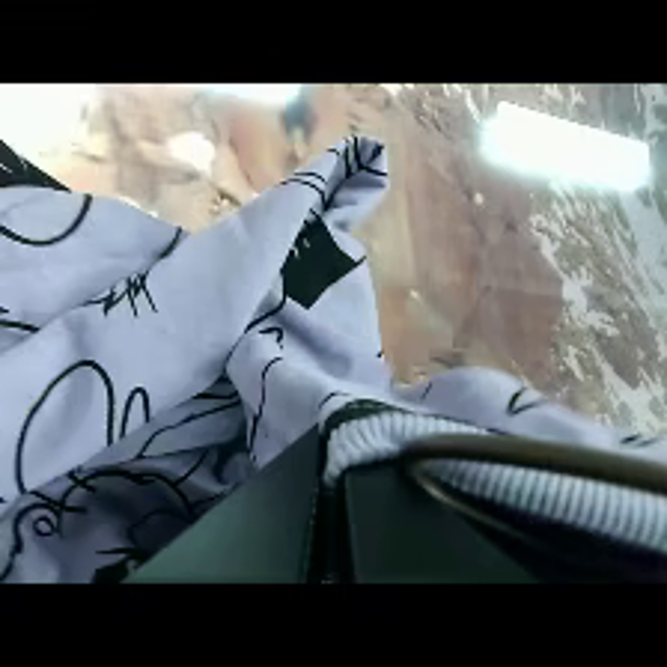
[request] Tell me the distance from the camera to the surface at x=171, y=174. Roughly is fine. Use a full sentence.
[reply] From the look of it, the surface at x=171, y=174 is 297 mm from the camera.
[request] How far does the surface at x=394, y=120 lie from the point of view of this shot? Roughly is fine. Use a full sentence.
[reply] The photo places the surface at x=394, y=120 at a depth of 355 mm.
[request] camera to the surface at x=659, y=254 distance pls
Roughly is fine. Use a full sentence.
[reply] Looking through the camera, the surface at x=659, y=254 is about 477 mm away.
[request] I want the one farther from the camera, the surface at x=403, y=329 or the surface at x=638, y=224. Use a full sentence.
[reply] Comparing the surface at x=638, y=224 and the surface at x=403, y=329, the more distant object is the surface at x=638, y=224.
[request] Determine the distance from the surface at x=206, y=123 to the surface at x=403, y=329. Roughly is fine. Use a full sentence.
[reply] The real-world distance between the surface at x=206, y=123 and the surface at x=403, y=329 is approximately 142 mm.
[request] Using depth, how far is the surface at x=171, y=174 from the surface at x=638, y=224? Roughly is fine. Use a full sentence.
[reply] From the surface at x=171, y=174 to the surface at x=638, y=224 it is 317 mm.
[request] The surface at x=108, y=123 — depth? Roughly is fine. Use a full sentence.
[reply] The range from the camera to the surface at x=108, y=123 is 283 mm.
